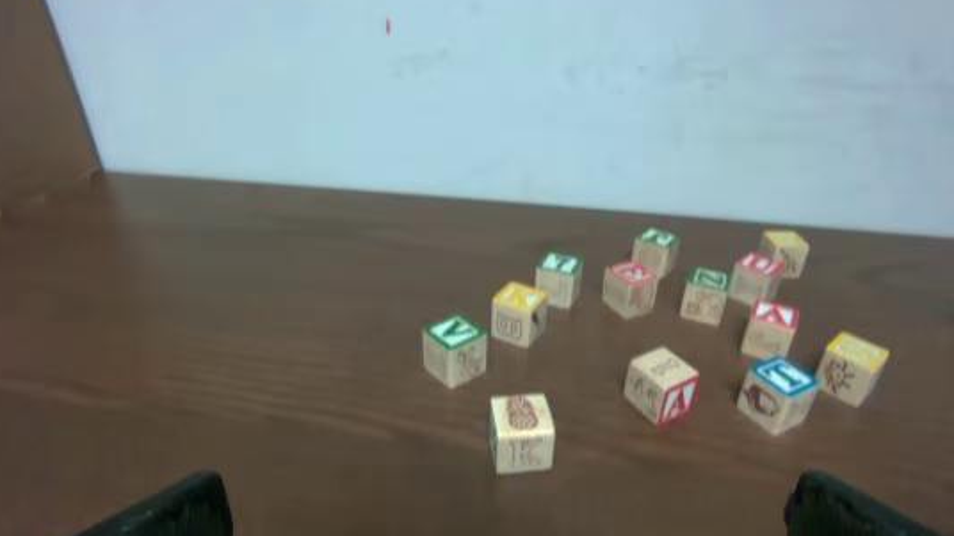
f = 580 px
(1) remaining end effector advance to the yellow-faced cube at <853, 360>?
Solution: roughly 23.3 centimeters
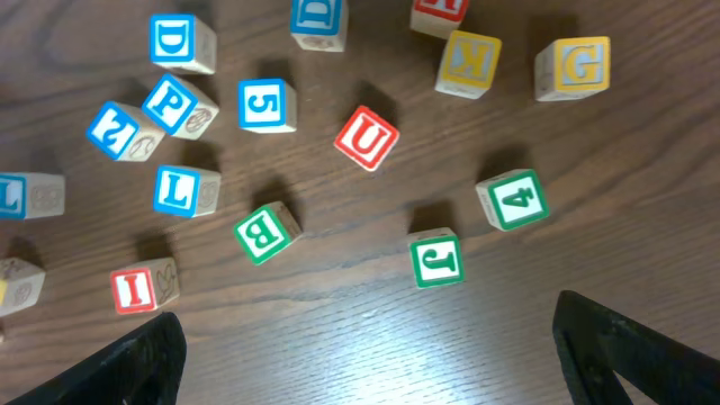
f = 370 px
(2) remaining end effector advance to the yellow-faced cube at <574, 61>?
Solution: roughly 15.4 centimeters
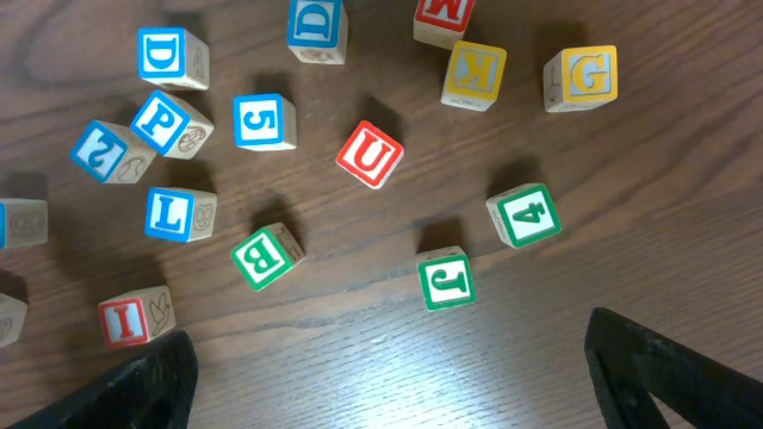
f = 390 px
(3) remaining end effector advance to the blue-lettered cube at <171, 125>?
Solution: roughly 16.3 centimeters
